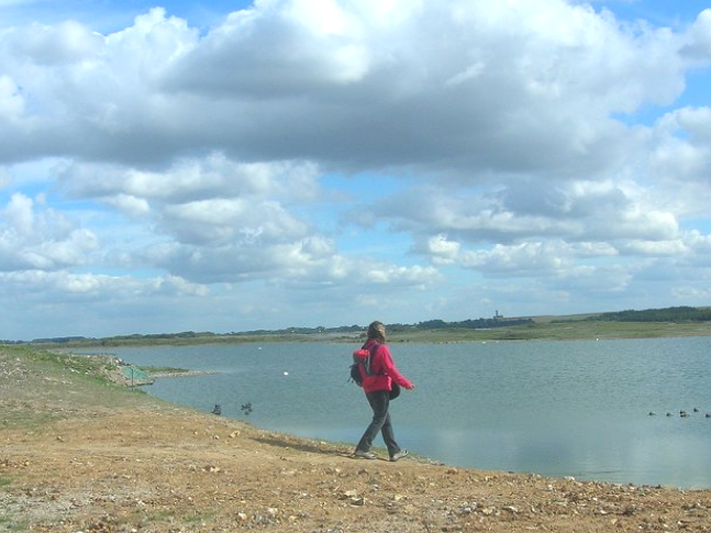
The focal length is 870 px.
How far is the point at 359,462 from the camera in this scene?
13.1 meters

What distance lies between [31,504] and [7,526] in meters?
0.77

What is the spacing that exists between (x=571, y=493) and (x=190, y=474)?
4737 millimetres

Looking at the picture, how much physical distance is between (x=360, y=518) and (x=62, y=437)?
795cm

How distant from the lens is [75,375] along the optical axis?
1167 inches

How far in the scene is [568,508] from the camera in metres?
9.22

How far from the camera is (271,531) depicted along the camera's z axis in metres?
8.44

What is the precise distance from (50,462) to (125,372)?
118 feet

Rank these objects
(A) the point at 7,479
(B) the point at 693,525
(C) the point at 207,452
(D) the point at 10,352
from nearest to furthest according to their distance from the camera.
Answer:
(B) the point at 693,525 → (A) the point at 7,479 → (C) the point at 207,452 → (D) the point at 10,352

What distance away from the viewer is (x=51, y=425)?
56.3ft

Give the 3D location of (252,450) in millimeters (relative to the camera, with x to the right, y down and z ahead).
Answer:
(-1656, 2942, 13879)

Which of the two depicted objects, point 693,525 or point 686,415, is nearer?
point 693,525

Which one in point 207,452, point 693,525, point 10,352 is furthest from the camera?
point 10,352

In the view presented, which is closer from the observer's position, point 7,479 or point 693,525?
point 693,525

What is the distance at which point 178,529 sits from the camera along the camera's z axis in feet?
28.2

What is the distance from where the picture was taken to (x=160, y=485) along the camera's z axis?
34.5ft

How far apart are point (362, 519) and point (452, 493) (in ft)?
5.29

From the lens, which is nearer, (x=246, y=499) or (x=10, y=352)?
(x=246, y=499)

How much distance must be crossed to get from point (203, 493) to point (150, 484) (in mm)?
973

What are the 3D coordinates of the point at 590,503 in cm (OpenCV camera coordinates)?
(257, 260, 947)

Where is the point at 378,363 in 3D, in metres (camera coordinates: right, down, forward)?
(0.37, 1.55, 13.89)

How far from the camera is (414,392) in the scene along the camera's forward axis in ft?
141

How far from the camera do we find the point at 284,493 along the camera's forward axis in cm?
995
